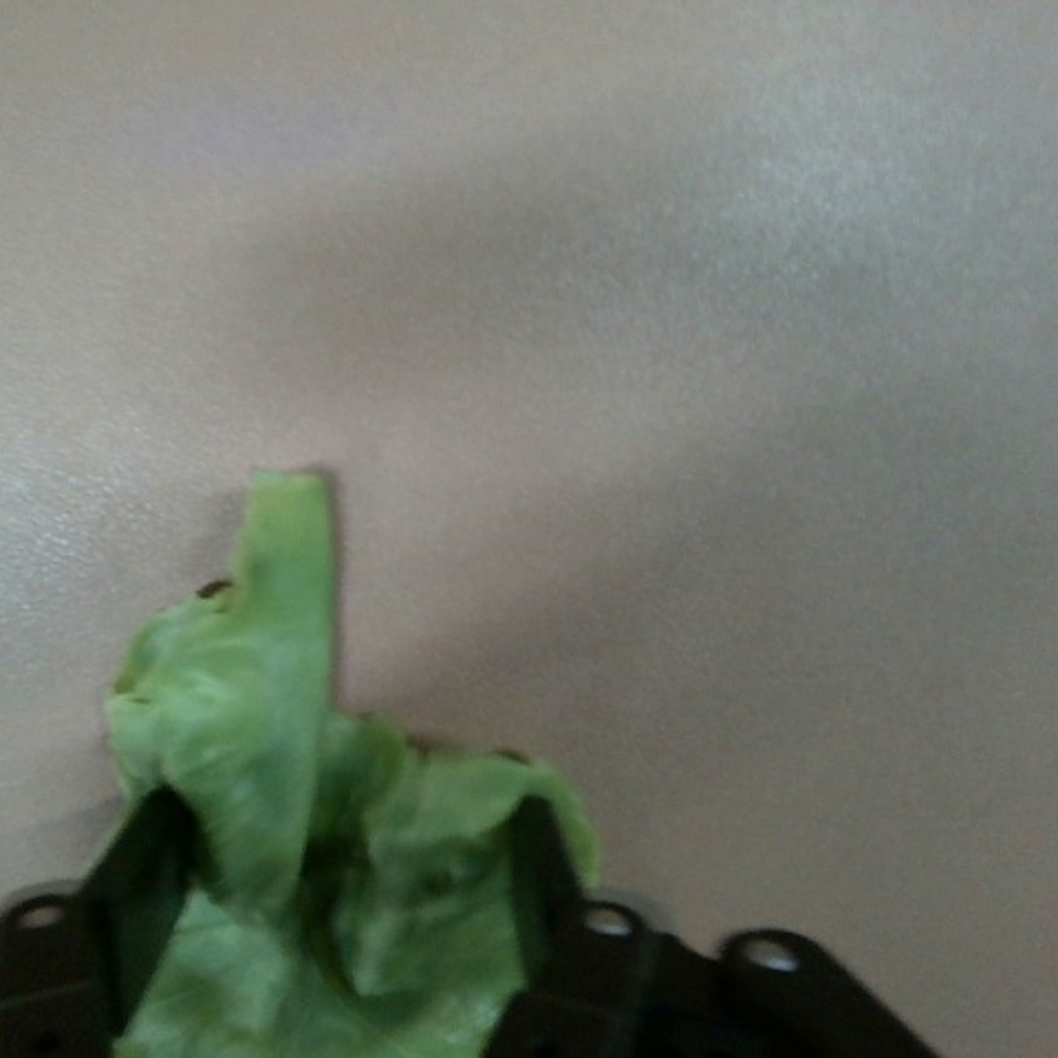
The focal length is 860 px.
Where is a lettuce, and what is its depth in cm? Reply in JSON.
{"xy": [344, 926], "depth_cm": 14.1}
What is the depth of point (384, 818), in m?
0.14
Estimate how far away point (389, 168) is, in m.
0.14
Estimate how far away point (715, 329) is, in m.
0.14
